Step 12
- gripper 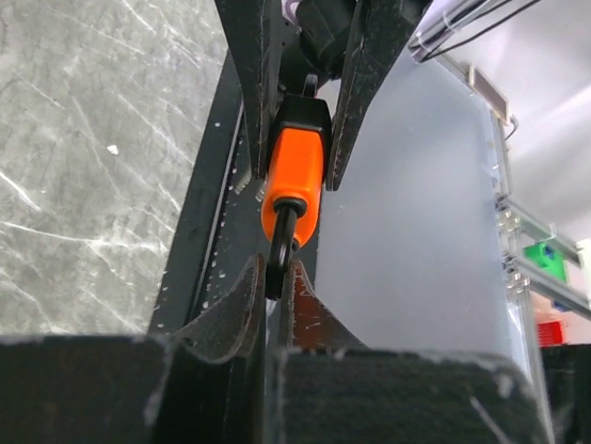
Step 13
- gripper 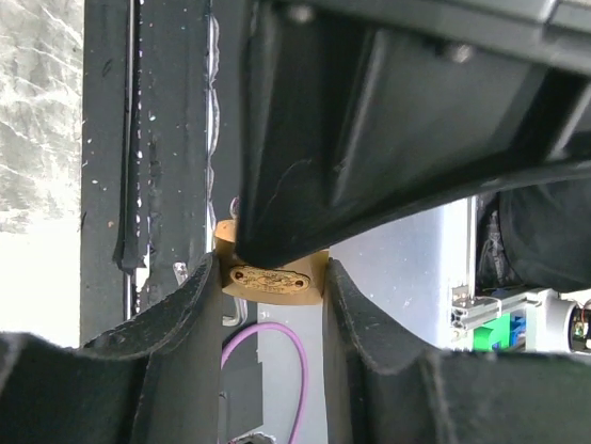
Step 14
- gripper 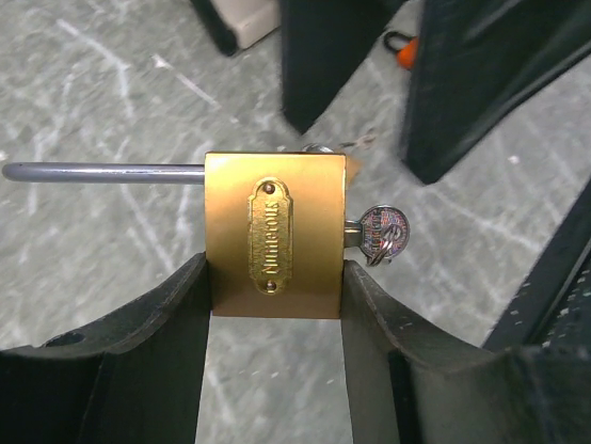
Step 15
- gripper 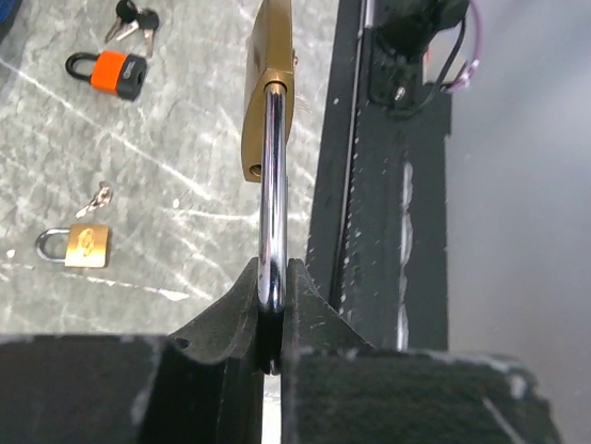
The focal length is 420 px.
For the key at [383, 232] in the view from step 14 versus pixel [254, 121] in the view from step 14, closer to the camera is the key at [383, 232] in the view from step 14.
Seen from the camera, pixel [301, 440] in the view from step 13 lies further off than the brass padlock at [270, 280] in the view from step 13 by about 32.3 centimeters.
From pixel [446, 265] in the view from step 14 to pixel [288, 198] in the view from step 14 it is 29.1 centimeters.
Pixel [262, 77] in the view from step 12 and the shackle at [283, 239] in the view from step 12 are 5.2 centimeters apart.
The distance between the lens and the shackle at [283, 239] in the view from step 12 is 13.2 centimeters.
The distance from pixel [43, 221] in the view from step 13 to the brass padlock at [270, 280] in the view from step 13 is 23.0 centimeters.
